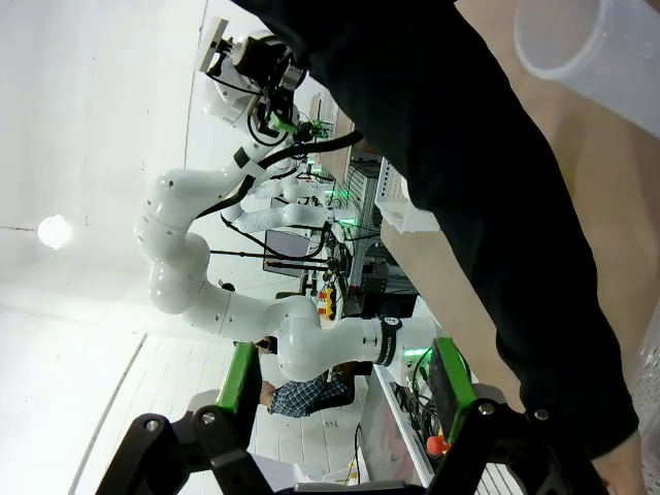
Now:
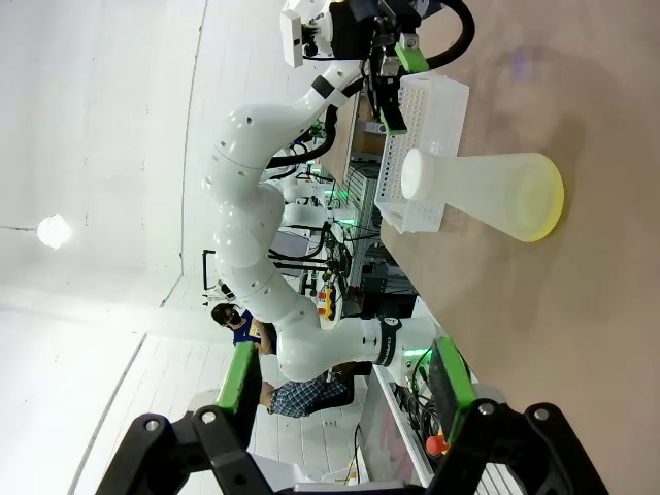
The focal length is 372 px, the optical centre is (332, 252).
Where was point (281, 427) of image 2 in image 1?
[281, 427]
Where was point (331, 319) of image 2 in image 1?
[332, 319]
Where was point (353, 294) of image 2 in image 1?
[353, 294]
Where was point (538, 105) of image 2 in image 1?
[539, 104]
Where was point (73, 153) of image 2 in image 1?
[74, 153]
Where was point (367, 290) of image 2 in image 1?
[368, 290]
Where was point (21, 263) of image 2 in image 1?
[21, 263]
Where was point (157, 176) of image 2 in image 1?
[157, 176]
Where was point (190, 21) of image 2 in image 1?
[190, 21]
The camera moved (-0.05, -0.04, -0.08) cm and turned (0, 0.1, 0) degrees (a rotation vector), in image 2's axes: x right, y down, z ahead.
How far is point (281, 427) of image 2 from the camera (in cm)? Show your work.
Same point in image 1: (281, 427)
Lens distortion: too large to triangulate
Depth ≈ 246.0 cm
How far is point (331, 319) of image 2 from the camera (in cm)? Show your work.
Same point in image 1: (332, 319)
Lens distortion: small
Corrected for the turn = (332, 319) rotated by (0, -0.1, 0) degrees = (331, 319)
Shift in x = 331 - 331 = 0 px, too small to triangulate
Depth ≈ 211.4 cm
